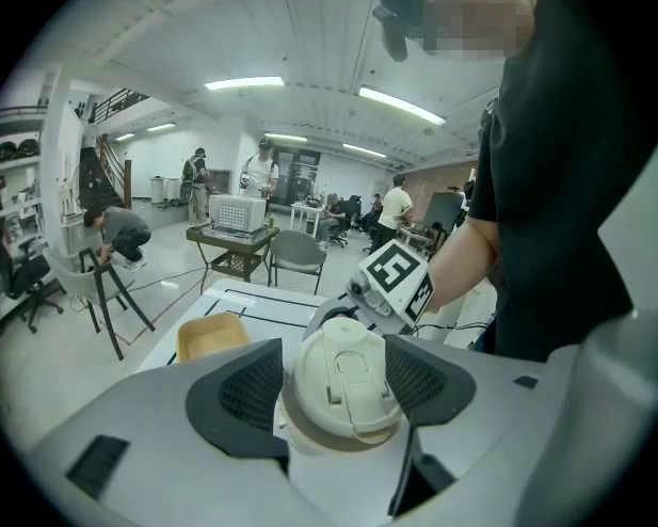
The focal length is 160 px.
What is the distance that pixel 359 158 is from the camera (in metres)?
5.14

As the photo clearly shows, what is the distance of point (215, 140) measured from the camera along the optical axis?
3238 millimetres

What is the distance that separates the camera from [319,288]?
2.14 m

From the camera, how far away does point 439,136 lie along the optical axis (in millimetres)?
2498

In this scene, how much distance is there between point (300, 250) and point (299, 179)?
533.9cm

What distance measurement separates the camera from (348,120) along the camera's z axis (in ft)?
10.25

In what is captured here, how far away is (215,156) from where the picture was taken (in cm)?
343.2

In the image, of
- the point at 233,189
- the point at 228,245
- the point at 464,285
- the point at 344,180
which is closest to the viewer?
the point at 464,285

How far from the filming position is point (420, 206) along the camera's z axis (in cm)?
397.2

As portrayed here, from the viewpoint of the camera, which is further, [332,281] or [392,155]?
[392,155]

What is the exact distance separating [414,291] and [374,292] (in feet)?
0.17

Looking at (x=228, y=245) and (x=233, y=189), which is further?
(x=233, y=189)

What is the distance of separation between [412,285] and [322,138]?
5493 millimetres

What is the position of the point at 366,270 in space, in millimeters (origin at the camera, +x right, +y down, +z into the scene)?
(50, 9, 214)

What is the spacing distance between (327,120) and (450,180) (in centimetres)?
335.9

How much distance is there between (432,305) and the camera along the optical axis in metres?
0.28

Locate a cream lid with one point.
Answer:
(344, 378)

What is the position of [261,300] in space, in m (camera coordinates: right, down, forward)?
(-0.186, 0.102, 0.423)
